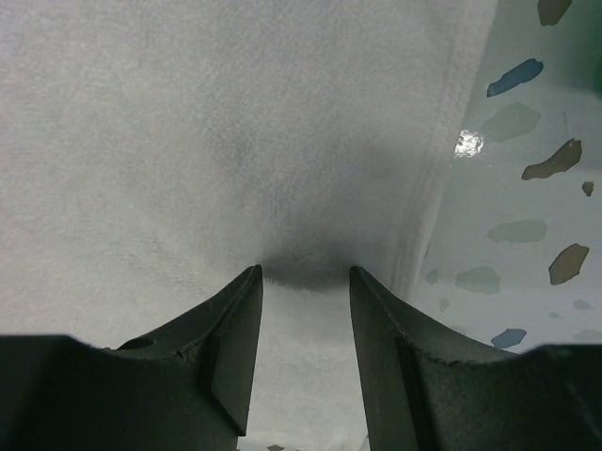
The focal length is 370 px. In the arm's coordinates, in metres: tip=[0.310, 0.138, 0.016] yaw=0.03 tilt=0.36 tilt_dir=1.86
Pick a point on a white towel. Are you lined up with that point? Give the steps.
White towel: pixel (191, 141)
Where the gripper would land: (307, 262)
Offset right in the picture ~ -0.041 m
Offset up in the picture ~ 0.052 m
Picture right, in the arm's axes = (cos(yaw), sin(yaw)) = (cos(0.03), sin(0.03)) = (1.000, 0.030)
Picture up, in the arm's axes = (-sin(yaw), cos(yaw)) = (-0.030, 1.000)
Move = offset right * picture right + offset up * picture up = -0.041 * (1.000, 0.030) + 0.052 * (-0.030, 1.000) = (-0.043, 0.051) m
New position = tip + move = (0.310, 0.138) + (-0.043, 0.051) = (0.267, 0.189) m
Length of the move = sqrt((-0.043)**2 + 0.051**2) = 0.067 m
Lined up (within 0.02 m)? 0.067 >= 0.02, so no
